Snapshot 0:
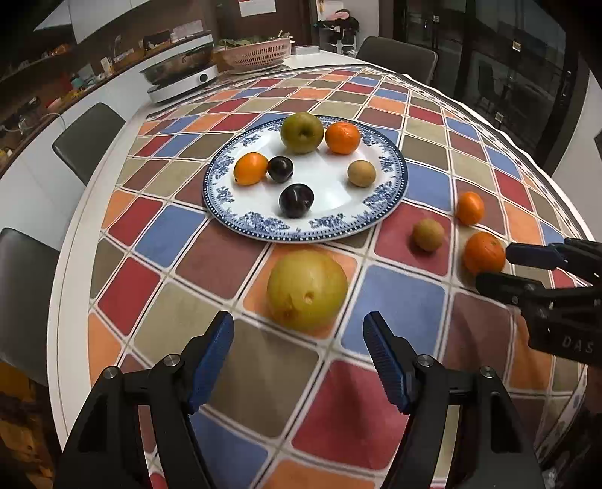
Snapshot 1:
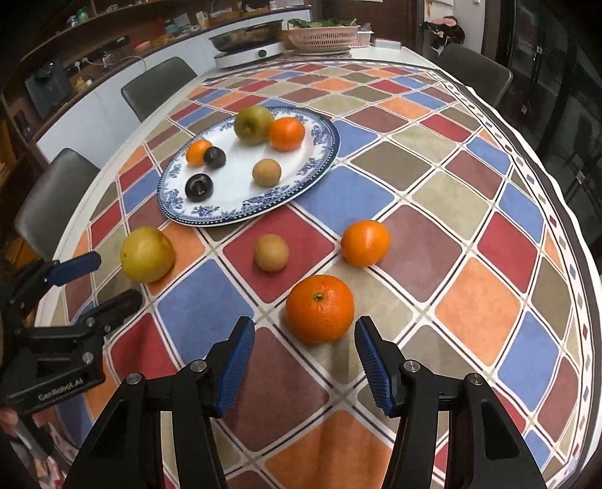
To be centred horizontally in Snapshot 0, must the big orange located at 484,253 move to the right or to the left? left
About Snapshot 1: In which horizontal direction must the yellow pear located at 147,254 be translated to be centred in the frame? right
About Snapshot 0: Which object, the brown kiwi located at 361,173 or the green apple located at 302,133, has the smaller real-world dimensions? brown kiwi
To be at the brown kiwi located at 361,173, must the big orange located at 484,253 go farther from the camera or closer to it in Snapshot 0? farther
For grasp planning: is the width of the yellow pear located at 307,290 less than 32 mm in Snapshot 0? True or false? False
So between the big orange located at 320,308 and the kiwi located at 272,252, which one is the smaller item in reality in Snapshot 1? kiwi
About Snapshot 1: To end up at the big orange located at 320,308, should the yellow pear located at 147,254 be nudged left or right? right
